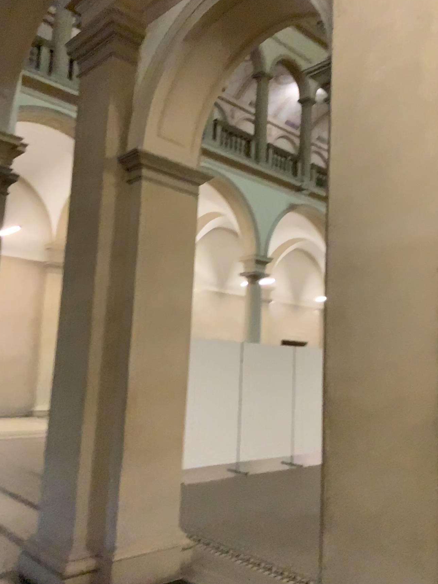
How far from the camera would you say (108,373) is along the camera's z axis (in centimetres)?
406

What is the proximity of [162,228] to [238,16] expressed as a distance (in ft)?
5.32

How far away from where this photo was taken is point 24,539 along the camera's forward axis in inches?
164

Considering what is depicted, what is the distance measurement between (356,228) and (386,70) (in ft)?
2.30

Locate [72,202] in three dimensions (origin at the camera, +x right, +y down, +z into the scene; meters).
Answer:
(-1.17, -0.72, 4.42)

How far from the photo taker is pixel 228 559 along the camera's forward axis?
4.39m

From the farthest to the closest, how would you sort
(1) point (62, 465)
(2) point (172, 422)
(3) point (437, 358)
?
(2) point (172, 422) > (1) point (62, 465) > (3) point (437, 358)

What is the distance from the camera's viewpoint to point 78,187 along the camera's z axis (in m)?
4.42

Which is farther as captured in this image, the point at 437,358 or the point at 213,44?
the point at 213,44

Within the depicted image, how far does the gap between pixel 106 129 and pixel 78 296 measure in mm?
1328

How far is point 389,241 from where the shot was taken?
225 centimetres

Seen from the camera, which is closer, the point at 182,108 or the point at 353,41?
the point at 353,41

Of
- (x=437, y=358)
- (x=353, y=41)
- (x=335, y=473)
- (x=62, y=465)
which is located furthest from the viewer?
(x=62, y=465)

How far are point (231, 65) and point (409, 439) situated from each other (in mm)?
3308

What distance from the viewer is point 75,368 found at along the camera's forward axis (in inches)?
158

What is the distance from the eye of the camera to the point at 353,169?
2.43 metres

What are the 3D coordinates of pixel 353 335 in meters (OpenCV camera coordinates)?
(0.57, 0.18, 2.32)

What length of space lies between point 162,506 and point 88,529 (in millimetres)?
551

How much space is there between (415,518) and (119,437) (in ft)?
7.92

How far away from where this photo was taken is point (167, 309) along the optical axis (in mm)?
4240

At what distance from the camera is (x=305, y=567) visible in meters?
4.26

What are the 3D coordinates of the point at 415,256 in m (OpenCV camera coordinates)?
(0.78, -0.14, 2.17)

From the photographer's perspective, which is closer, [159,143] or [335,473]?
[335,473]
